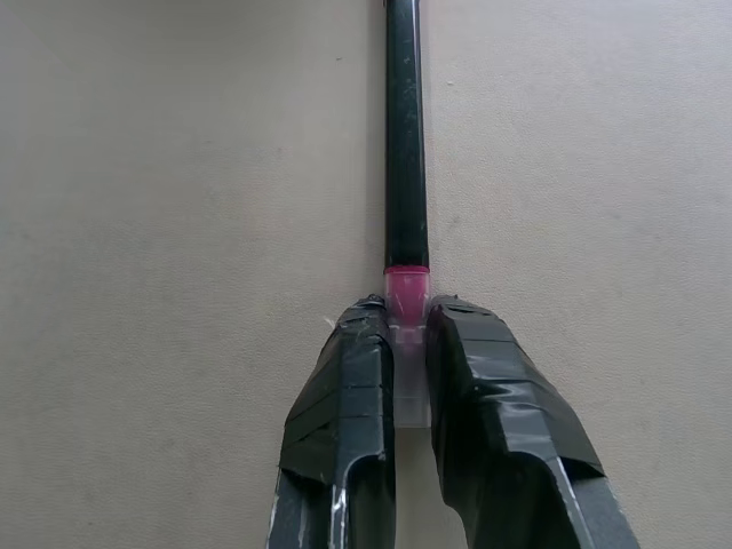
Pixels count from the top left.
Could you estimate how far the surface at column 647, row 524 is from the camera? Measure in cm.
9.0
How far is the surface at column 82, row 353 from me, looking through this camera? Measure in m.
0.101
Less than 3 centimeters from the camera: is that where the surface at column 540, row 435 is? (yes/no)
no
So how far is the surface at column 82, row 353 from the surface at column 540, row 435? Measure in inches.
3.8
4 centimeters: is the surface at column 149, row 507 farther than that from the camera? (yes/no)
yes
